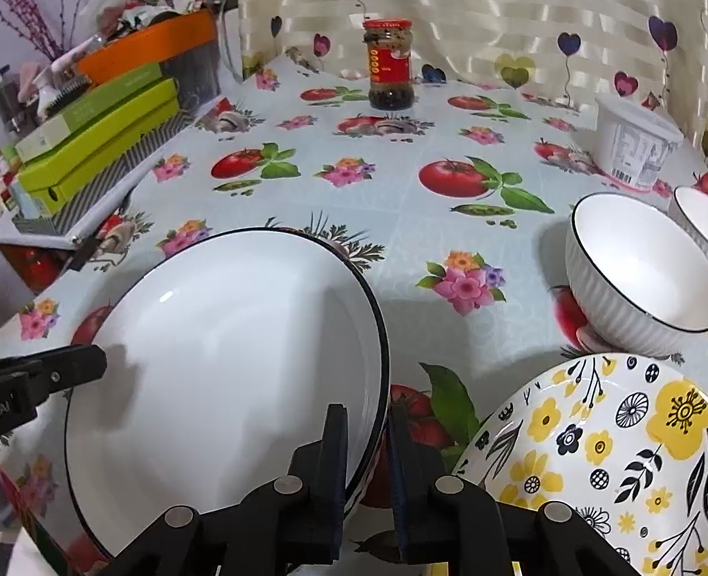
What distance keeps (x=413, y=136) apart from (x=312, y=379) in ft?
1.108

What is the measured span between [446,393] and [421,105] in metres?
0.446

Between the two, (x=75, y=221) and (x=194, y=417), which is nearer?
(x=194, y=417)

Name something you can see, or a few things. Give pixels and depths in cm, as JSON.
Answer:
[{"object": "white tub", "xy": [633, 146], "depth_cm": 27.5}, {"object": "yellow-flowered plate", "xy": [621, 481], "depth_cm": 12.5}, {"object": "red-lidded jar", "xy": [389, 63], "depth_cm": 41.2}]

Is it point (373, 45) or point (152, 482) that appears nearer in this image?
point (152, 482)

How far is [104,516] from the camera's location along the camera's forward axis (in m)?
0.112

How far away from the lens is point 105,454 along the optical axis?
138mm

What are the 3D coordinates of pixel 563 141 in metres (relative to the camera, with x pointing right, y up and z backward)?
(0.278, 0.205, -0.390)

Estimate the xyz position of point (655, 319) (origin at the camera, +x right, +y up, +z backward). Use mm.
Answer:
(148, -11, -127)

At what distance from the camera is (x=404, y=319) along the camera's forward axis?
219mm

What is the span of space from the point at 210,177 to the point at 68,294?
0.208m

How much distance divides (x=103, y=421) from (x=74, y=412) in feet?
0.061

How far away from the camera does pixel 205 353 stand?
181 millimetres

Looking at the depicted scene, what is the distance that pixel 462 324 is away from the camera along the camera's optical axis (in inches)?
8.32

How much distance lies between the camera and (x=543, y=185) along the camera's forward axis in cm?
31.2

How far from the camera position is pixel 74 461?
122mm

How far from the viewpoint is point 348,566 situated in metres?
0.127

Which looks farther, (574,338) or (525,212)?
(525,212)
